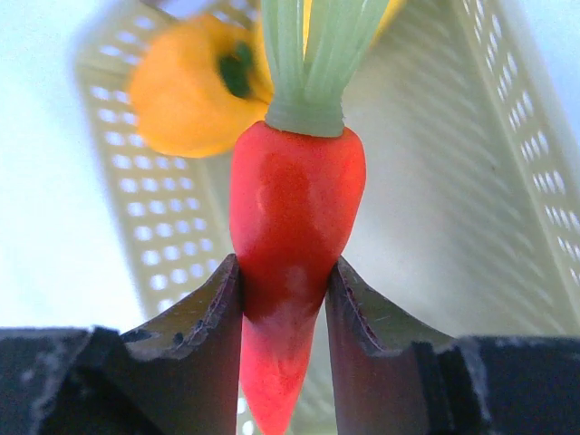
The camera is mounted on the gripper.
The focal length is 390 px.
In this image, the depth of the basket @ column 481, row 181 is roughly 205mm.
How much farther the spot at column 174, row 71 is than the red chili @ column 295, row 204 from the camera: 98mm.
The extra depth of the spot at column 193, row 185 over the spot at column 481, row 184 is 73mm.
